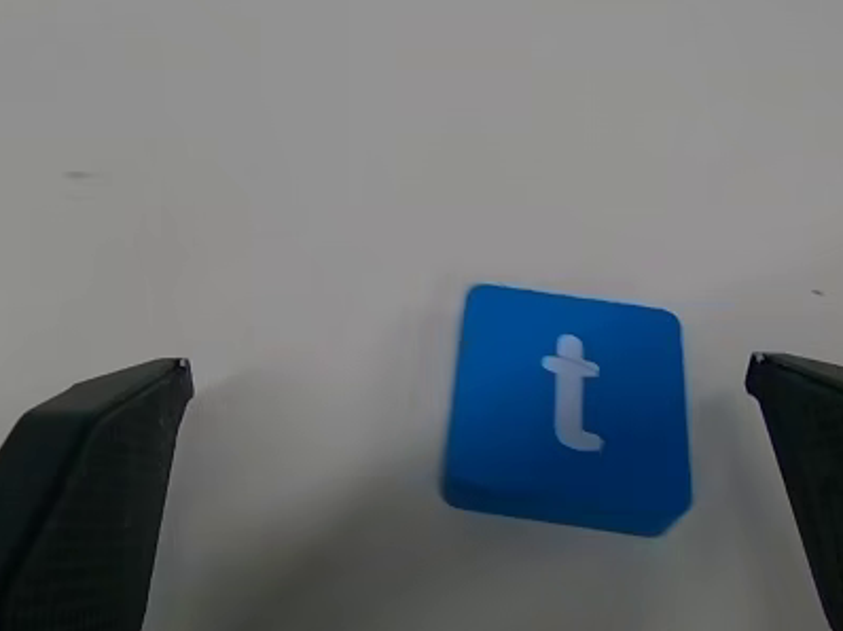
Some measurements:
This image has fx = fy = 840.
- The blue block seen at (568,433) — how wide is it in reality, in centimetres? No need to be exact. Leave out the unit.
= 3
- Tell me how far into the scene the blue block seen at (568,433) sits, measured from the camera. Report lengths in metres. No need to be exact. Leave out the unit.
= 0.10
